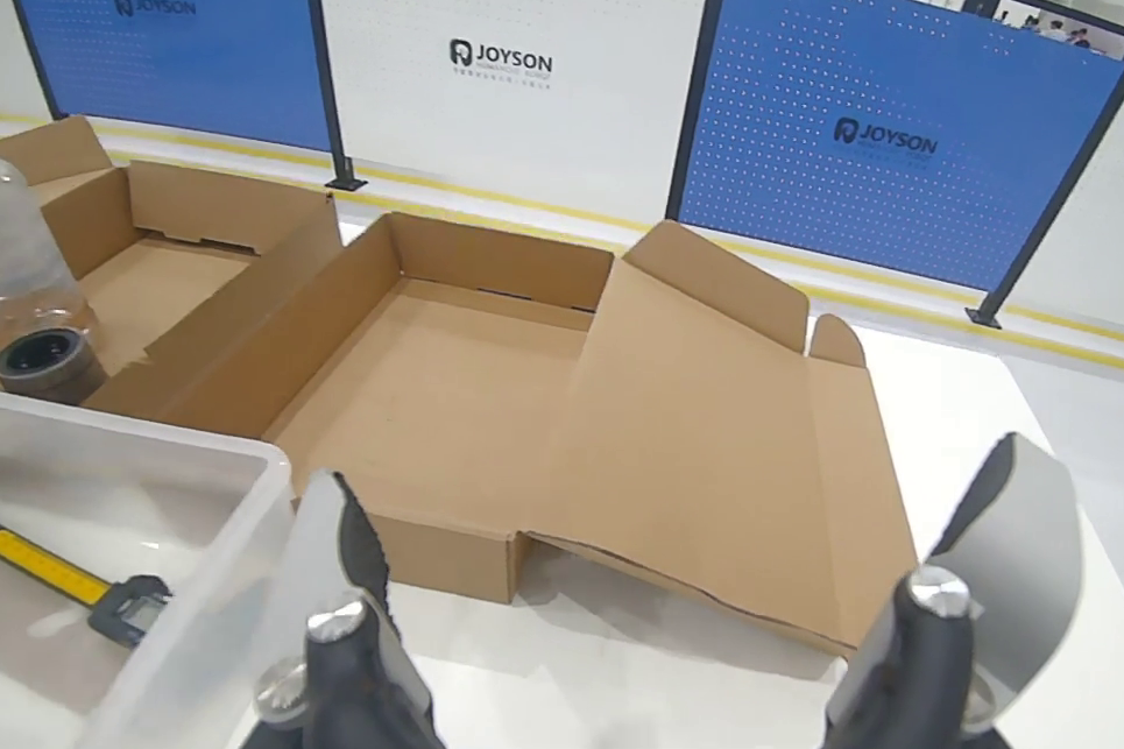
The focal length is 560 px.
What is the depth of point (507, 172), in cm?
237.0
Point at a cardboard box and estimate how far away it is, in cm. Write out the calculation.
Location: (500, 390)
Edges: (220, 358), (888, 457)
Apparent size = √((888 - 220)² + (457 - 358)²) = 675 px
Real size ≈ 48.9 cm
Distance from the camera = focal length · real size / apparent size = 560 · 48.9 / 675 = 40.6 cm
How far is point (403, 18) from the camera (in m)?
2.009
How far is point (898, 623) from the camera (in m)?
0.078
